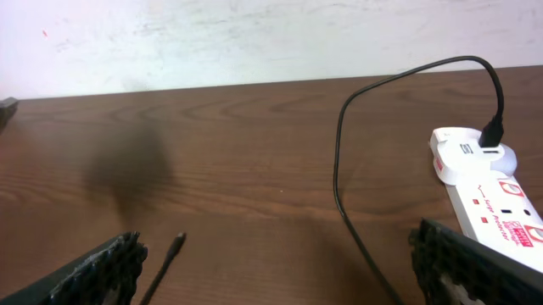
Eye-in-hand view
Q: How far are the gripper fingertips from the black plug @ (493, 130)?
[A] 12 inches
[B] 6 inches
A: A
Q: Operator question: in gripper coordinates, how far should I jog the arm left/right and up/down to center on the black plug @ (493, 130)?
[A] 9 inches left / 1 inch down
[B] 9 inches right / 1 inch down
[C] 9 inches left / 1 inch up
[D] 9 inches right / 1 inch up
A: B
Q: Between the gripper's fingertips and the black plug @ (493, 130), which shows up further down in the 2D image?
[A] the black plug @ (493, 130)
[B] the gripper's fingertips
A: B
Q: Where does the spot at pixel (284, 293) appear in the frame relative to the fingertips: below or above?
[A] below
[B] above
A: A
